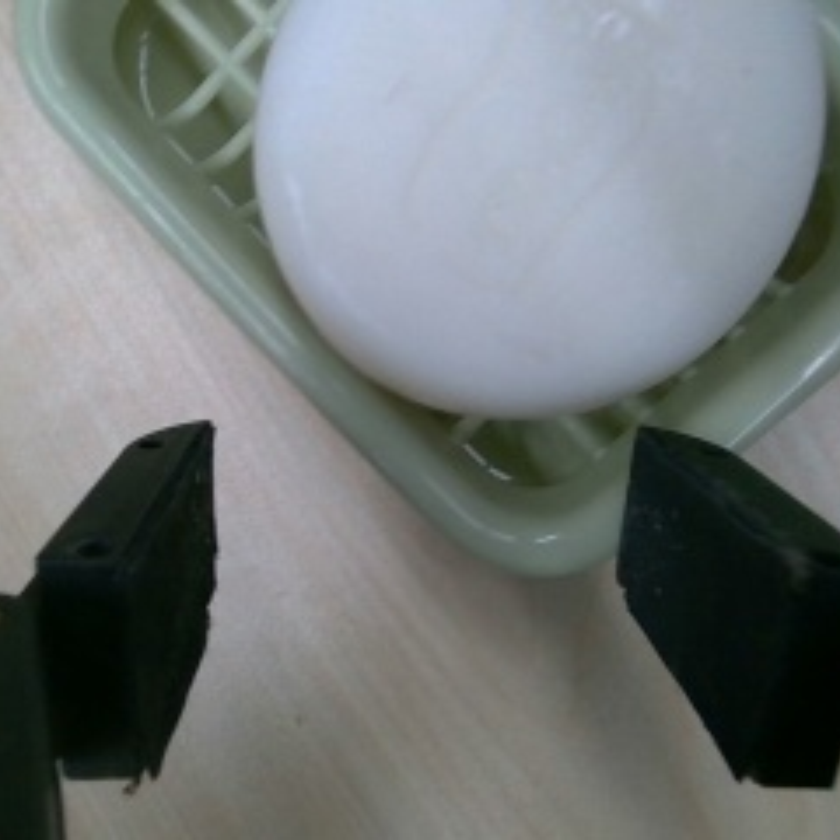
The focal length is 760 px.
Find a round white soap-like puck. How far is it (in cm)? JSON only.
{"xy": [533, 159], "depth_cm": 8.2}
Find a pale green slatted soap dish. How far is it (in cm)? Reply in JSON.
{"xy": [141, 68], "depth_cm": 12.7}
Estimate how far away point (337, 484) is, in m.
0.144
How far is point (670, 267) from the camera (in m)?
0.083
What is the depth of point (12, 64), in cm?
14.2
